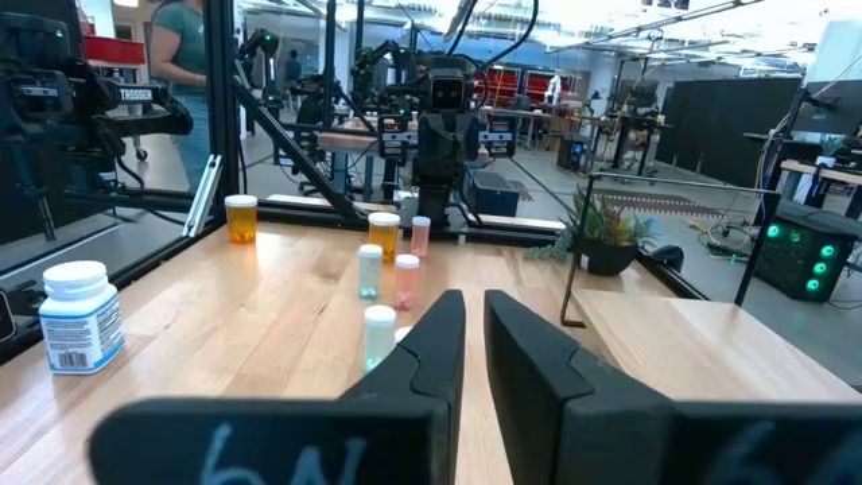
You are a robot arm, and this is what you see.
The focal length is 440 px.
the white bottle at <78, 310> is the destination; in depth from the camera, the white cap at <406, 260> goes closer
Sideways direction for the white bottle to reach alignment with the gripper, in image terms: right.
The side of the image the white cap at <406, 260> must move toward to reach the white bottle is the left.
